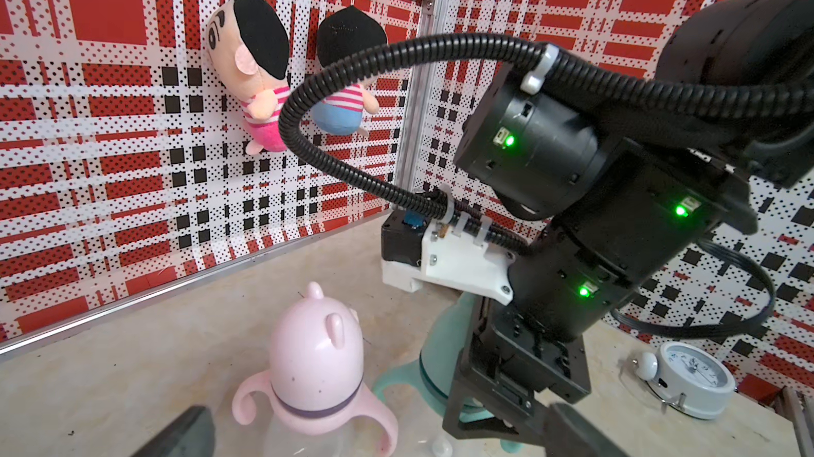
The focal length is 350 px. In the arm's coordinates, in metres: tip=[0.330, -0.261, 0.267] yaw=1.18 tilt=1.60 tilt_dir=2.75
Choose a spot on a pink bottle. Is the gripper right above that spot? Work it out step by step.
Pink bottle: at (314, 387)
Where the gripper would land: below the picture
Gap right in the picture ~ -0.028 m
Gap up in the picture ~ 0.097 m
Picture right, in the arm's axes = (cos(yaw), sin(yaw)) = (cos(1.18), sin(1.18)) = (0.381, 0.925)
Picture up, in the arm's axes = (-sin(yaw), cos(yaw)) = (-0.925, 0.381)
Move = gap right * picture right + gap up * picture up = -0.028 * (0.381, 0.925) + 0.097 * (-0.925, 0.381) = (-0.100, 0.011) m
Target = tip + move = (0.330, -0.261) + (-0.100, 0.011) = (0.230, -0.250) m
Distance to move = sqrt((-0.100)**2 + 0.011**2) = 0.101 m
Lined up (within 0.02 m)? 0.101 >= 0.02, so no
